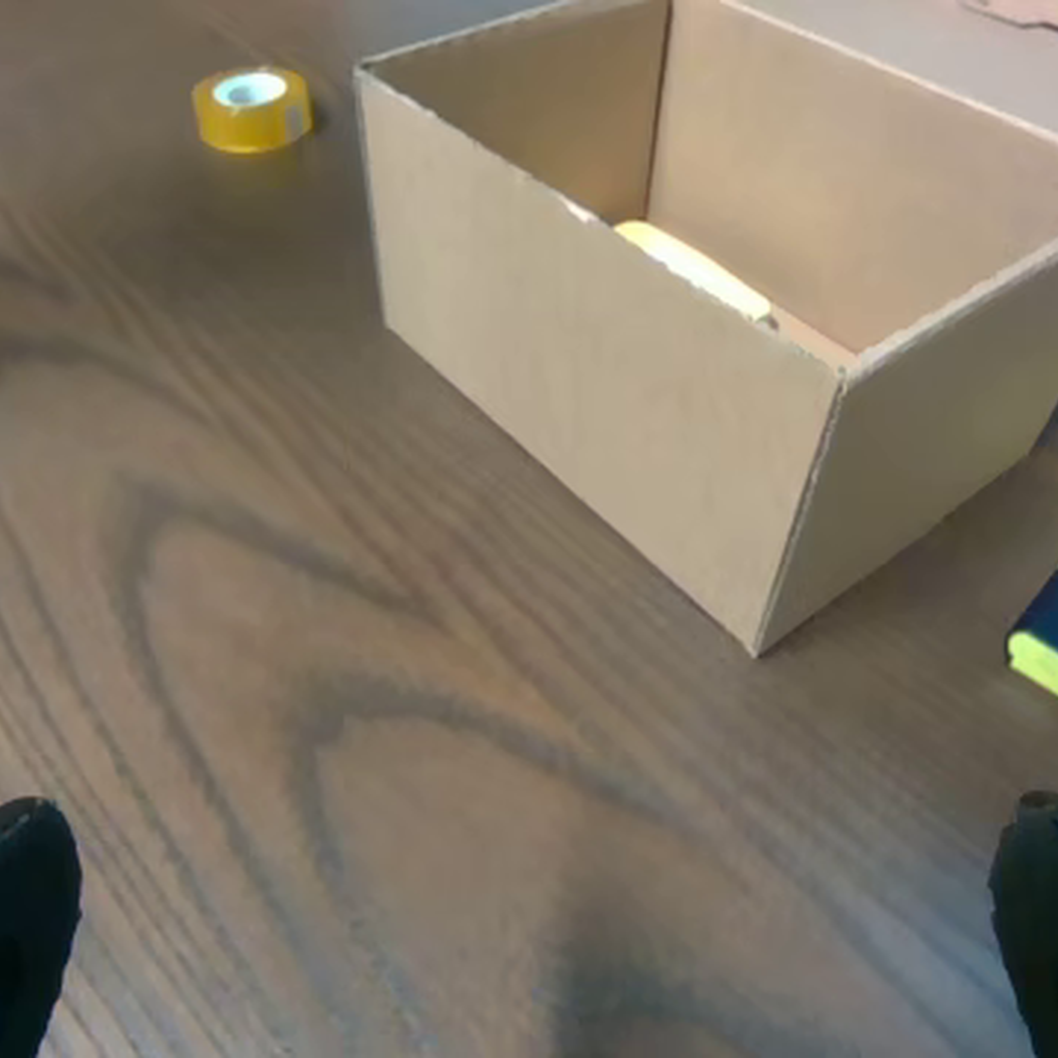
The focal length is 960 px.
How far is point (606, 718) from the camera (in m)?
0.252
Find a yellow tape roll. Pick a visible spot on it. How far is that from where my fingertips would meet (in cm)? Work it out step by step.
Where the fingertips would meet: pixel (521, 875), depth ≈ 9.5 cm
Yellow tape roll: pixel (248, 101), depth ≈ 45.2 cm
Ahead = object depth − fingertip depth = 45.2 − 9.5 = 35.7 cm
Right of the fingertips ≈ -13.1 cm
Down from the fingertips ≈ -23.7 cm
Distance = √(ahead² + right² + down²) = √(35.7² + (-13.1)² + (-23.7)²) = 44.8 cm
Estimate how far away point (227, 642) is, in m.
0.267
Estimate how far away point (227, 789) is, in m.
0.238
